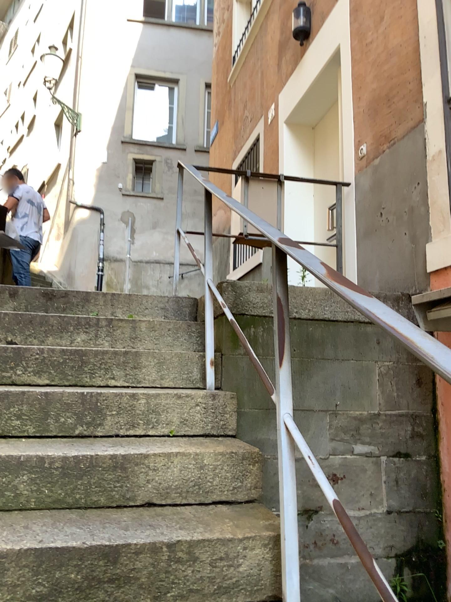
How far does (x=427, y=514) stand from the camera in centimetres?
240

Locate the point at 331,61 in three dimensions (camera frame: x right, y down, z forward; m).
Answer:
(0.85, -1.94, 4.06)

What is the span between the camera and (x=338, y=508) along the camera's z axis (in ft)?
2.90

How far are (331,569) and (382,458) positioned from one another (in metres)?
0.55

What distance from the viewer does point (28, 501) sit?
145 cm

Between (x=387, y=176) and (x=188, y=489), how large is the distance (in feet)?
7.45

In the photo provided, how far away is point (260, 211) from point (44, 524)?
2620 millimetres

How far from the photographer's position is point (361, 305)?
0.77 meters

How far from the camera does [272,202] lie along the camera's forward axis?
11.2 ft

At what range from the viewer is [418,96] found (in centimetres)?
276

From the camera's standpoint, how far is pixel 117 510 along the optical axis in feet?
4.78

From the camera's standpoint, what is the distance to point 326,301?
2.42 metres

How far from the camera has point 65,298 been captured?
8.84 ft

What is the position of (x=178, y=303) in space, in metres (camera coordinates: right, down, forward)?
(-0.27, 0.02, 2.83)

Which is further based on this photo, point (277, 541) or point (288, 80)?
point (288, 80)

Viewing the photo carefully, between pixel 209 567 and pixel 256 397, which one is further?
pixel 256 397

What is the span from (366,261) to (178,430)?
75.8 inches

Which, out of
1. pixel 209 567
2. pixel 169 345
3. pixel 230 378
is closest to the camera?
pixel 209 567

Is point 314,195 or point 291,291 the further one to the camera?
point 314,195

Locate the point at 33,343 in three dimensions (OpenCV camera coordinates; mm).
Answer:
(-881, 200, 2271)

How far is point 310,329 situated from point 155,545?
1396 millimetres

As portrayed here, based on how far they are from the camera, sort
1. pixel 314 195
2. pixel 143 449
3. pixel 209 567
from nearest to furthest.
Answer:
1. pixel 209 567
2. pixel 143 449
3. pixel 314 195

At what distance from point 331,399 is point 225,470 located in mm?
916
